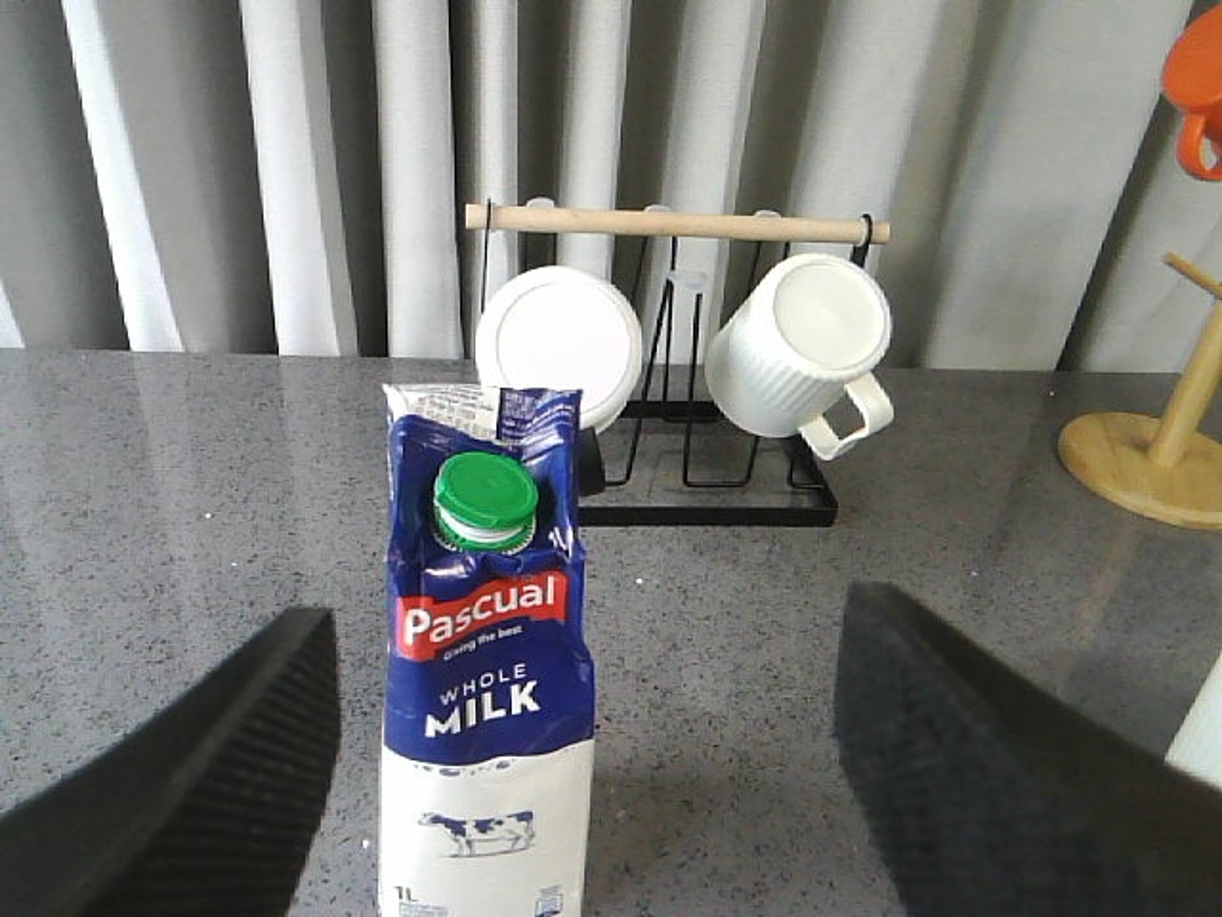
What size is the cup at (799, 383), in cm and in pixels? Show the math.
Actual size ≈ 11.3 cm
Edges: (757, 435), (878, 287)
Size in the image = sqrt((878 - 757)^2 + (435 - 287)^2) = 191 px
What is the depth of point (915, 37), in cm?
61.8
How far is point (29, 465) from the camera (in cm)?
57.2
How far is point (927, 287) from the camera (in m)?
0.779
